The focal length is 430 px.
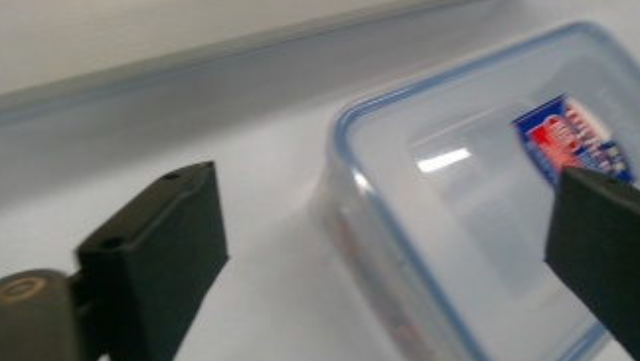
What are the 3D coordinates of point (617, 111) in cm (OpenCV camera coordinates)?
(14.7, -3.5, 20.1)

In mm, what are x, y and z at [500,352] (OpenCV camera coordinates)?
(57, 55, 129)

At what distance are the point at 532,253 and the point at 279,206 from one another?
117 millimetres

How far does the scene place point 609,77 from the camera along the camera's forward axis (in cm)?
21.1

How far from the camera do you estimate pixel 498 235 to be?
5.94 inches

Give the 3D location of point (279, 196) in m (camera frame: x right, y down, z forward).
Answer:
(-0.020, 0.008, 0.215)

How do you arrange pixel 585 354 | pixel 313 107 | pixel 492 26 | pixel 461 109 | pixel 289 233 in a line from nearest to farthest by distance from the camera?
pixel 585 354
pixel 461 109
pixel 289 233
pixel 313 107
pixel 492 26

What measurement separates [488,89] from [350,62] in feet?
0.349

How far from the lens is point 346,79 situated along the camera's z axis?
0.261 m

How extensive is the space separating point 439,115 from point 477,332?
0.279 feet

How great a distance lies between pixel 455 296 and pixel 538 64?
131mm

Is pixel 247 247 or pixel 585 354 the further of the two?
pixel 247 247

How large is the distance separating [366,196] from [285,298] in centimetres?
7.5

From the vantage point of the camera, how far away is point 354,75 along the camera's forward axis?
0.868 ft

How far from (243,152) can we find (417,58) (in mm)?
139

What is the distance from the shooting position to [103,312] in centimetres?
7.4

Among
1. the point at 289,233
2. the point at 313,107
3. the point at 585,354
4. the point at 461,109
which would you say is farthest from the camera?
the point at 313,107

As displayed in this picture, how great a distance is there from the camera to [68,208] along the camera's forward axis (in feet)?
0.622

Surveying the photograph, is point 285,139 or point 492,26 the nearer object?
point 285,139

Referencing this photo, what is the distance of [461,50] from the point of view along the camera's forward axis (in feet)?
0.982

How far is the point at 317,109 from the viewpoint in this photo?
24.6 centimetres

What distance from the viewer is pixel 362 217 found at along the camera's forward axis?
0.143 metres
